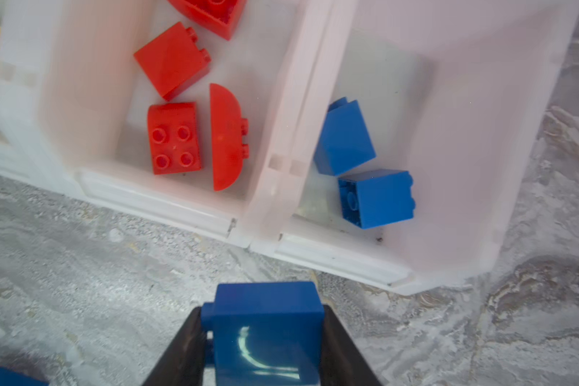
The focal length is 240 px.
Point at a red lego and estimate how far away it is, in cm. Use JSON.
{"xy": [171, 60], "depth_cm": 16.5}
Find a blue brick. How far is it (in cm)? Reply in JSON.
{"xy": [345, 147], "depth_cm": 16.1}
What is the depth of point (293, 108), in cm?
11.3
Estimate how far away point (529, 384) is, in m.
0.226
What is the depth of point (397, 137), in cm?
19.8
